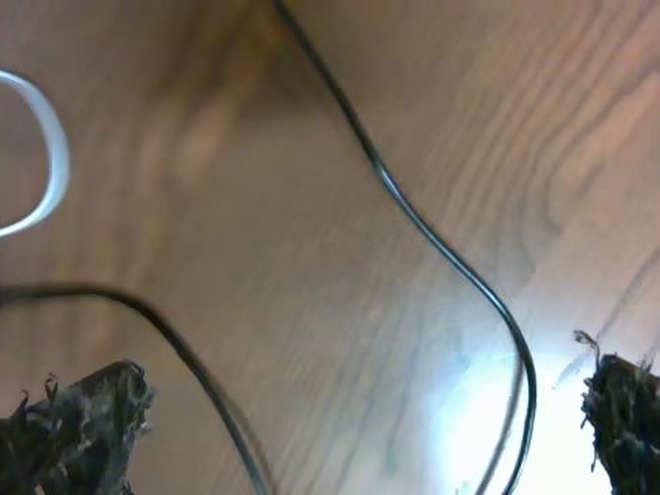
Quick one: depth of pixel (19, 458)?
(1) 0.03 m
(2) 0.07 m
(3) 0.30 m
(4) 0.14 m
(2) 0.07 m
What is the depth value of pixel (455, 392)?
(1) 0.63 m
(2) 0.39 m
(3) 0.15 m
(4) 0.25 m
(4) 0.25 m
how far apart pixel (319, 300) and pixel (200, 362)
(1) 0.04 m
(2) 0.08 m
(2) 0.08 m
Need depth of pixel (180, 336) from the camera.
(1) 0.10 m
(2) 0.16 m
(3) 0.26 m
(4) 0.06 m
(3) 0.26 m
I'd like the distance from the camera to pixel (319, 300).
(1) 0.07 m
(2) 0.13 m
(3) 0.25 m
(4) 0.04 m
(3) 0.25 m
